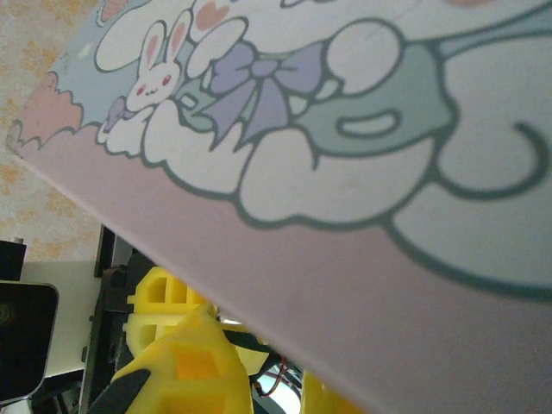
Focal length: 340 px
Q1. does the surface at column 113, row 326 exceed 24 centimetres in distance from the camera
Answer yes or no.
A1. No.

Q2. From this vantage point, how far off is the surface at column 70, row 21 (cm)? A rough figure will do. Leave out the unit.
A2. 53

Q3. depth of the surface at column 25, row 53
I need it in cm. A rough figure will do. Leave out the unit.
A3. 50

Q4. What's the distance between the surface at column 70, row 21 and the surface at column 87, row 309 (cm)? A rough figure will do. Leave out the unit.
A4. 55

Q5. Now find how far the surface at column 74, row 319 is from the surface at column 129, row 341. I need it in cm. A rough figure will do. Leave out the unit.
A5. 4

